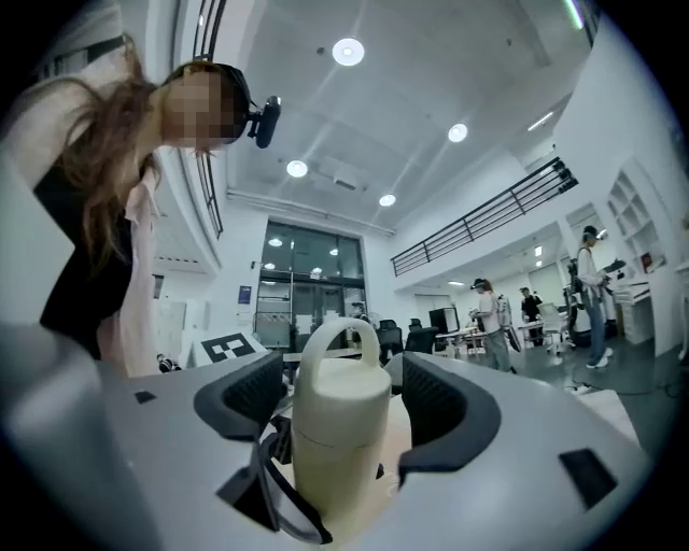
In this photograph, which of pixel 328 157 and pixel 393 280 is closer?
pixel 328 157

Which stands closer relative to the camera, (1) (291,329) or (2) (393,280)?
(1) (291,329)

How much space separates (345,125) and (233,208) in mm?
3962

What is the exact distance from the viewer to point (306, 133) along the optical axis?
133.28 inches

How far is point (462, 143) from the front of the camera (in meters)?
3.308

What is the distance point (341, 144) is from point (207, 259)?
4.327m

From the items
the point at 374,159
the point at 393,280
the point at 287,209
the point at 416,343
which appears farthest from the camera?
the point at 393,280

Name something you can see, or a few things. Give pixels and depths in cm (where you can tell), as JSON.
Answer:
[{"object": "railed mezzanine", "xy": [486, 214], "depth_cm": 338.4}, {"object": "high ceiling", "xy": [421, 97]}]

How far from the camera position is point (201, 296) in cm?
325.6

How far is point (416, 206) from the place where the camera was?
574.4 centimetres

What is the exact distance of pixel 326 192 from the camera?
202.11 inches

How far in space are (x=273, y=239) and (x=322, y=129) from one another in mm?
3470

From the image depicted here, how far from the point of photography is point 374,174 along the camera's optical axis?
465.3 cm

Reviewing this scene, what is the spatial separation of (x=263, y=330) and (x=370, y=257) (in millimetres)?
4422

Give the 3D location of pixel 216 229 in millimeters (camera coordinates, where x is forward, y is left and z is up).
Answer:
(3531, 3211, 1140)

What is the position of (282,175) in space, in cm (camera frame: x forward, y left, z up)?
(441.6, 180.7, 302.1)

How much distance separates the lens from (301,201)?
5396mm

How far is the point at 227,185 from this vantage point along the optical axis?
3.950 m
